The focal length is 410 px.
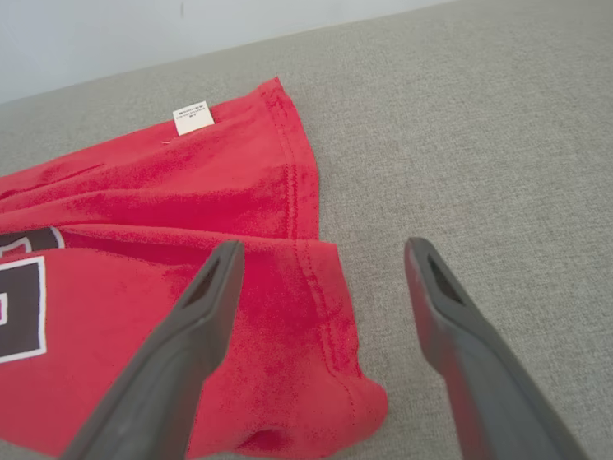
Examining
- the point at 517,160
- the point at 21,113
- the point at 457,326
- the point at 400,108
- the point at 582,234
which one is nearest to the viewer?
the point at 457,326

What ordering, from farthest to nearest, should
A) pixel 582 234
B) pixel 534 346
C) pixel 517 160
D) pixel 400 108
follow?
pixel 400 108, pixel 517 160, pixel 582 234, pixel 534 346

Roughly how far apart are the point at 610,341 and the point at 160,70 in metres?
0.414

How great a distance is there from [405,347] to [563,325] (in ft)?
0.229

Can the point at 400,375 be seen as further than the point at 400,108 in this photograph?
No

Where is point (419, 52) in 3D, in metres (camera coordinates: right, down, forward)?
(0.091, -0.143, 0.319)

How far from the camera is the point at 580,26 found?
31.2cm

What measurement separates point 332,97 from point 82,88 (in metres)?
0.264

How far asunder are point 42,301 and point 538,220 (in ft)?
0.792

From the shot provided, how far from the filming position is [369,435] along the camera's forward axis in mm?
158

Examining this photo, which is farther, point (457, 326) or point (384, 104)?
point (384, 104)

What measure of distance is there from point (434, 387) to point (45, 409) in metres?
0.164

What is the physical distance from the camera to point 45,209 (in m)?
0.211

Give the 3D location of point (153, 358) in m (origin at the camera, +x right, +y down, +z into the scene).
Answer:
(-0.028, 0.023, 0.075)

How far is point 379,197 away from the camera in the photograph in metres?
0.225

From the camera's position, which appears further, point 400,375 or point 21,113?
point 21,113

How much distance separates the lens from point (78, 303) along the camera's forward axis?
0.611ft

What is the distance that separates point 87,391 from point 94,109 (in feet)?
0.909

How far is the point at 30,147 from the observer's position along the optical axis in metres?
0.339

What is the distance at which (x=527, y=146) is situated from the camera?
229 millimetres

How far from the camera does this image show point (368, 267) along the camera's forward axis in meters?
0.200

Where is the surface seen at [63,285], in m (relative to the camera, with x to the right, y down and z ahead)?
(-0.110, 0.026, 0.190)

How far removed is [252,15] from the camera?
54.2cm
